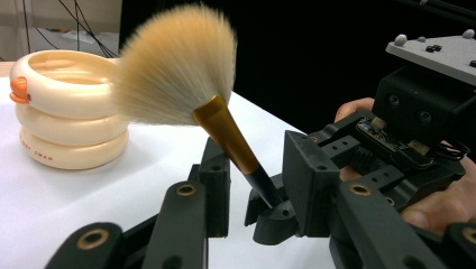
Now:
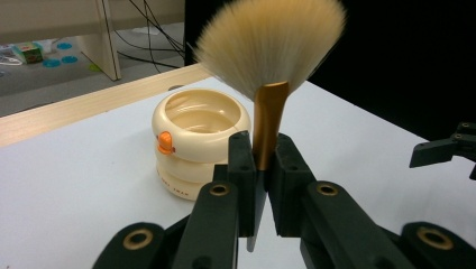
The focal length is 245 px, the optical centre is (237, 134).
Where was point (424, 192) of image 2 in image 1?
hidden
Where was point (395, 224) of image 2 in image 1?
hidden
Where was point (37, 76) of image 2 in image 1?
out of view
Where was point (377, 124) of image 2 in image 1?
[279, 126]
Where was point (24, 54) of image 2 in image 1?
out of view
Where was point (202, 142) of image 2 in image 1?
[65, 93]
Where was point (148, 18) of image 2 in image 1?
[79, 21]
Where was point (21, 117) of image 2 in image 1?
out of view
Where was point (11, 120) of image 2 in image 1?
out of view
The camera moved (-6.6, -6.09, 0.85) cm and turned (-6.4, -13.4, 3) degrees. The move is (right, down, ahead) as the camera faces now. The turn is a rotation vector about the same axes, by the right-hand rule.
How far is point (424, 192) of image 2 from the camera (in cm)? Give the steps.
Match in image 1: hidden, so can't triangulate
Depth ≈ 34.6 cm
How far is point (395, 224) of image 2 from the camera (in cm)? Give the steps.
Match in image 1: hidden, so can't triangulate
Depth ≈ 29.6 cm
